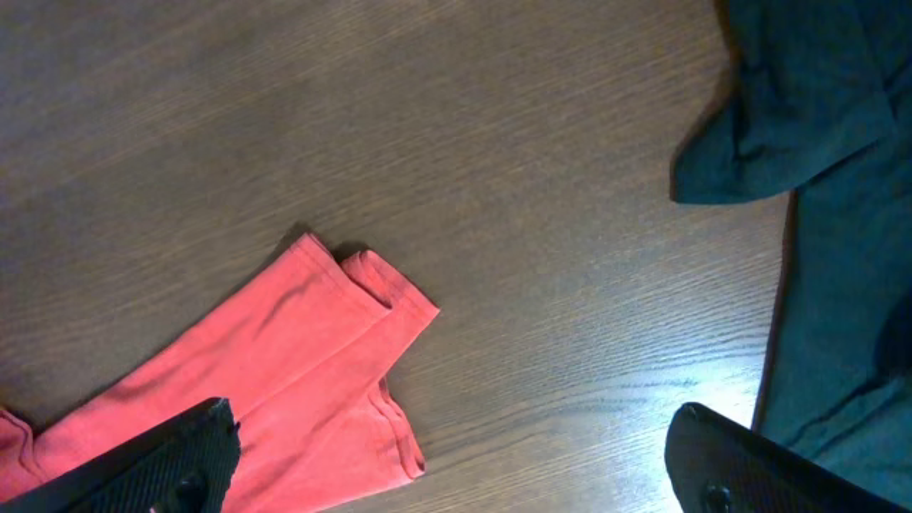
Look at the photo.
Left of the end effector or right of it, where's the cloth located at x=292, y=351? Left.
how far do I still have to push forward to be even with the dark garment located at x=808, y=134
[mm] 200 millimetres.
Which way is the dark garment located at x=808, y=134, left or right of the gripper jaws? Right.
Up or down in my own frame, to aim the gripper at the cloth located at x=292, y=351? Down.
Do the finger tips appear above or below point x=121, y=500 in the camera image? Above.
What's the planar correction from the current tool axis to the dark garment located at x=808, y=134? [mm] Right 206 millimetres; up 24 millimetres.
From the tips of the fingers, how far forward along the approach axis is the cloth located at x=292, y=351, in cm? 18.3 centimetres.
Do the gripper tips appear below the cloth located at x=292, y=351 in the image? Yes.
